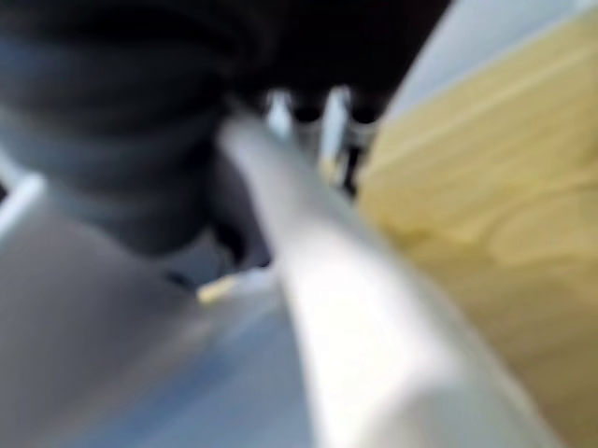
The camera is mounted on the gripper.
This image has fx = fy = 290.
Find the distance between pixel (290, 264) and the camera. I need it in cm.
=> 6.3
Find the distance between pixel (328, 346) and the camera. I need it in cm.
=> 6.3
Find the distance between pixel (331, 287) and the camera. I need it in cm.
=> 6.3
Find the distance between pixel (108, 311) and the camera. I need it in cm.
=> 10.3
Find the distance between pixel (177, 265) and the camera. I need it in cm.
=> 9.5
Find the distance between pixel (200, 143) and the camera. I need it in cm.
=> 6.5
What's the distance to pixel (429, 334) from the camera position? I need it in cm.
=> 6.4
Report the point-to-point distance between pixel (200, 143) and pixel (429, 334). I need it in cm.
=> 6.5
